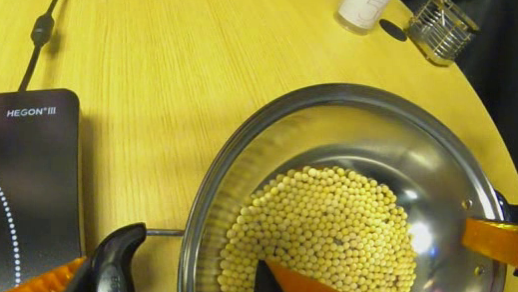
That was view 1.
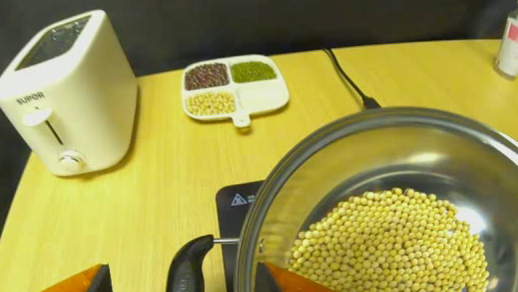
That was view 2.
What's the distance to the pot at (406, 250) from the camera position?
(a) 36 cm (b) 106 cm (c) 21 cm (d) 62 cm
(c)
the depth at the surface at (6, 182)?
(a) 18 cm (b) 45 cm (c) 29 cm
(b)
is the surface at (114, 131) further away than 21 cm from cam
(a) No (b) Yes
(b)
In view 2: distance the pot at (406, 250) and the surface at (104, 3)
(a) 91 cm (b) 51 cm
(b)
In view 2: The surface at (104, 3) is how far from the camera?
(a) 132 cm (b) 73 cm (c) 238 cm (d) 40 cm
(d)
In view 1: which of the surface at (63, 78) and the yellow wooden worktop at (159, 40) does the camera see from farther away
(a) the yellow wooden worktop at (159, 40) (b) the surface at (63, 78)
(a)
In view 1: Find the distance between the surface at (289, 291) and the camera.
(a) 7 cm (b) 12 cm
(b)
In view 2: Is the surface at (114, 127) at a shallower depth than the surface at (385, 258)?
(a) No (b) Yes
(a)
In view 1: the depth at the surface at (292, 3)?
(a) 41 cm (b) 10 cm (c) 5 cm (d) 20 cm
(a)
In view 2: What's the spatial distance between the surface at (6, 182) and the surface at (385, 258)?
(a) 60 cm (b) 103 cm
(a)
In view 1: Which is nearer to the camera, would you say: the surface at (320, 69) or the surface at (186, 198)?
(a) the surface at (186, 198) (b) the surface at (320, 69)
(a)
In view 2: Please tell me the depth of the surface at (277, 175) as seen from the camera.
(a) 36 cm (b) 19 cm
(b)
